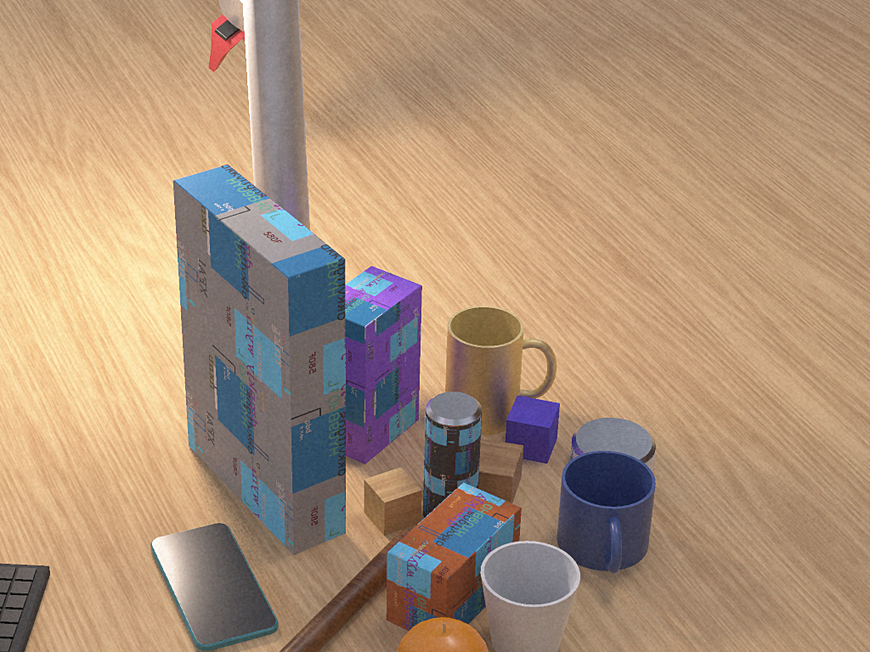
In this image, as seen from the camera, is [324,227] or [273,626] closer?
[273,626]

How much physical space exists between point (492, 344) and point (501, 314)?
0.041 meters

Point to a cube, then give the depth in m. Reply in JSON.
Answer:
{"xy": [533, 427], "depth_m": 1.882}

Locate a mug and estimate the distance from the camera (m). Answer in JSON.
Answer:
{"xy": [491, 362], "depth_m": 1.889}

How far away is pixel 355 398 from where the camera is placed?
185.5 cm

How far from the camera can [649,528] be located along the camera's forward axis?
5.817ft

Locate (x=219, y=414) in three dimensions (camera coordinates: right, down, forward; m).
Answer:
(-0.210, 0.086, 1.818)

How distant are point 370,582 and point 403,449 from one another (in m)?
0.235

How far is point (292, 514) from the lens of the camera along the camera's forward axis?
1.745m

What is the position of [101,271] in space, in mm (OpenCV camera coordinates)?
(-391, -64, 2188)

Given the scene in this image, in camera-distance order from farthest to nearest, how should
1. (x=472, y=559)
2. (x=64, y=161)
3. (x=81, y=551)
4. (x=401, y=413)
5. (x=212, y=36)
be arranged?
(x=64, y=161)
(x=212, y=36)
(x=401, y=413)
(x=81, y=551)
(x=472, y=559)

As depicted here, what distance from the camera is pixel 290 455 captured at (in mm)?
1710

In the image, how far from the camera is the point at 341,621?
167.4cm

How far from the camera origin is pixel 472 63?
2683mm

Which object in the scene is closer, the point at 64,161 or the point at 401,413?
the point at 401,413

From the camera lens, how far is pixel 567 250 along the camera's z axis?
2.255m

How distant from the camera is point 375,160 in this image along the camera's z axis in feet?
7.982

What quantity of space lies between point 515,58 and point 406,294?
933 millimetres

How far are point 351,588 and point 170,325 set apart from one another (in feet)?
1.688
